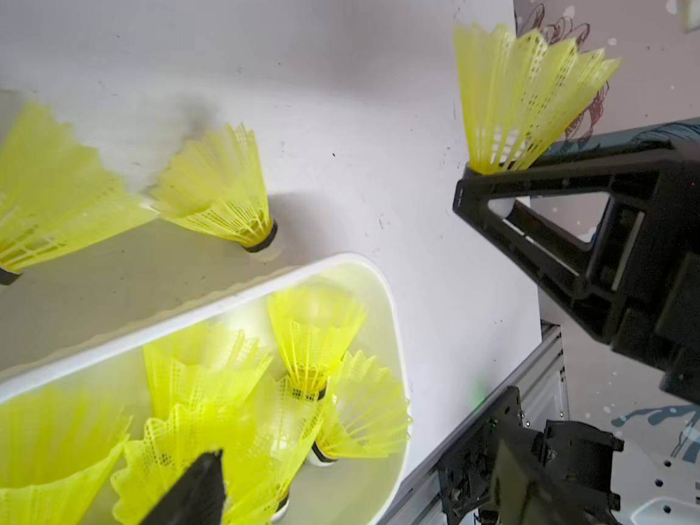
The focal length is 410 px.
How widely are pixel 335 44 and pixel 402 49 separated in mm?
99

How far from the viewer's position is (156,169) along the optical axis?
0.23 meters

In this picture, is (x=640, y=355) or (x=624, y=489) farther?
(x=624, y=489)

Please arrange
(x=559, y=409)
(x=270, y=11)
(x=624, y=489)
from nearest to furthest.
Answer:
(x=270, y=11) < (x=624, y=489) < (x=559, y=409)

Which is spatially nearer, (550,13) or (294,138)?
(294,138)

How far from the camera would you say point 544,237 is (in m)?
0.17

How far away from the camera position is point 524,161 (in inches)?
6.31

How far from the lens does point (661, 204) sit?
12.3cm

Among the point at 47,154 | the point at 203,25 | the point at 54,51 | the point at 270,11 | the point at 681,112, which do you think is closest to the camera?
the point at 47,154

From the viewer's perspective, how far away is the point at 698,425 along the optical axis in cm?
61.4

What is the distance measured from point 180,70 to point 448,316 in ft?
1.11

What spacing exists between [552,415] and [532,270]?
625 millimetres

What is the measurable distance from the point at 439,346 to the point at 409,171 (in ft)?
0.58

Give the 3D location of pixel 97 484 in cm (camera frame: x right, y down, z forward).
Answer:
(-9.7, 8.0, 16.9)

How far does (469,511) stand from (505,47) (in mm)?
456

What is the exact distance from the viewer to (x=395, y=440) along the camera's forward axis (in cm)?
27.6

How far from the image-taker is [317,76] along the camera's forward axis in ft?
1.03

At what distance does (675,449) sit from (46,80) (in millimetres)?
867

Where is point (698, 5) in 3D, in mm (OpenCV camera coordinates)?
(107, -74, 117)

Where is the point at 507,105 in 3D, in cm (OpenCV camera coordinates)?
(6.2, -5.8, 15.7)

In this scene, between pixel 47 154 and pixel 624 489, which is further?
pixel 624 489

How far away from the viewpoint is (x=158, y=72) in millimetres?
229

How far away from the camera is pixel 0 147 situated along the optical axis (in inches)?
7.18
